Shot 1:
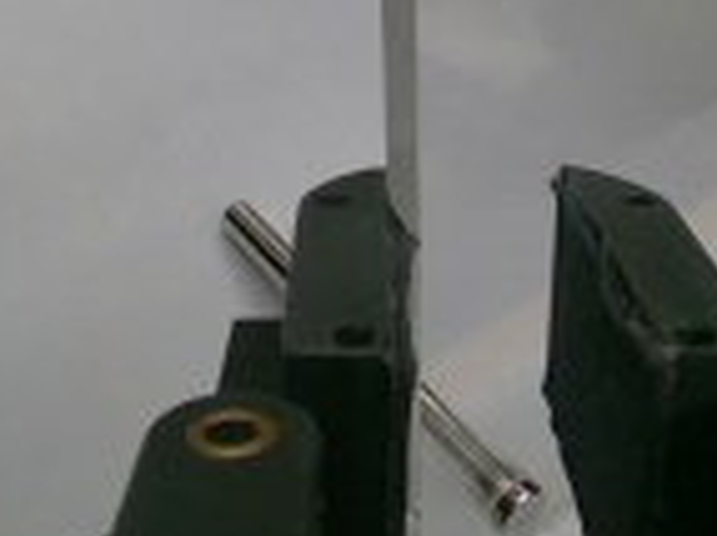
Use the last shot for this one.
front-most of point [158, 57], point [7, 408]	point [7, 408]
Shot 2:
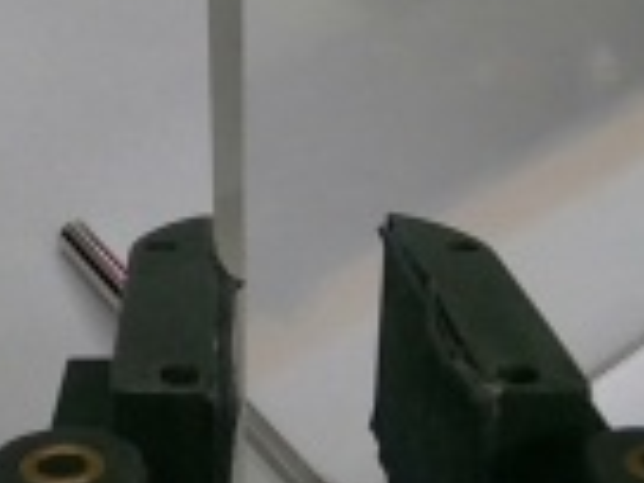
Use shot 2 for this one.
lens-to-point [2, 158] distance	7.1 inches
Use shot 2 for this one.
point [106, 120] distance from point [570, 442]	5.1 inches
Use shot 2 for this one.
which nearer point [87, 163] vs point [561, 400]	point [561, 400]
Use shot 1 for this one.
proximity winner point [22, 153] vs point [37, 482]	point [37, 482]
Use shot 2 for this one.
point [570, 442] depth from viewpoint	3.1 inches
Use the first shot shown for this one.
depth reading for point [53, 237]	6.6 inches
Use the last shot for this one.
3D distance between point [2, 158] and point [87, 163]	0.6 inches
